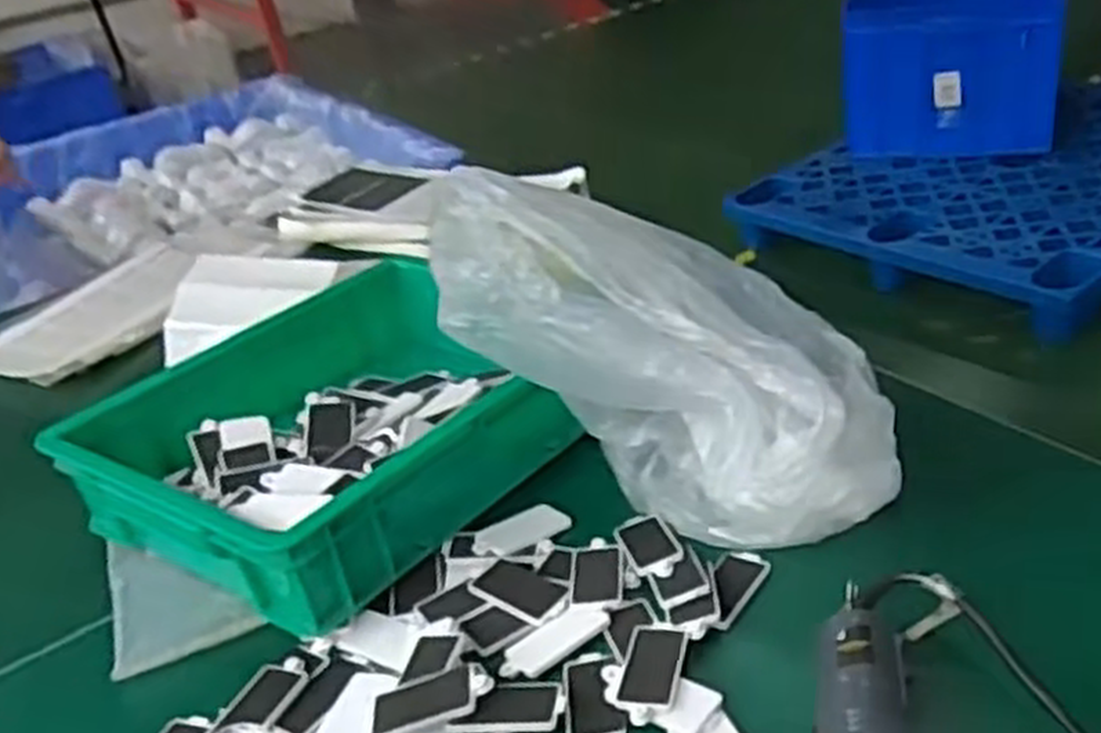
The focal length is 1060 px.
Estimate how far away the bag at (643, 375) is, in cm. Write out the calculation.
Opposite edges: (432, 185), (872, 515)
Actual size: about 35.1 cm
Size in pixels = sqrt((872 - 432)^2 + (515 - 185)^2) = 550 px
Distance = focal length * actual size / size in pixels = 1060 * 35.1 / 550 = 67.6 cm
